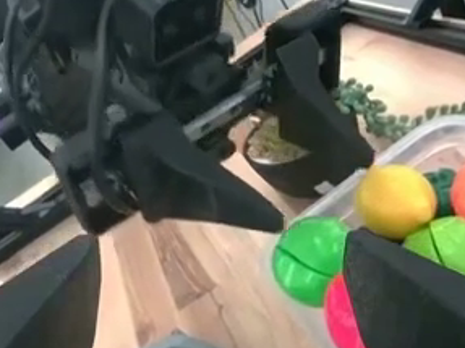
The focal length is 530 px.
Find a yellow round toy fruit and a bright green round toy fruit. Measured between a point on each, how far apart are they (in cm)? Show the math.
Yellow round toy fruit: pixel (396, 199), depth: about 29.4 cm
Bright green round toy fruit: pixel (310, 259), depth: about 27.6 cm
Difference in the image plane: about 6.1 cm
Depth difference = 29.4 - 27.6 = 1.8 cm
Straight-line distance = sqrt(difference in the image plane^2 + depth difference^2) = sqrt(6.1^2 + 1.8^2) = 6.4 cm
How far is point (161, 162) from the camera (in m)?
0.25
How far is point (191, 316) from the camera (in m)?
0.44
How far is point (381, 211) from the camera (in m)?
0.30
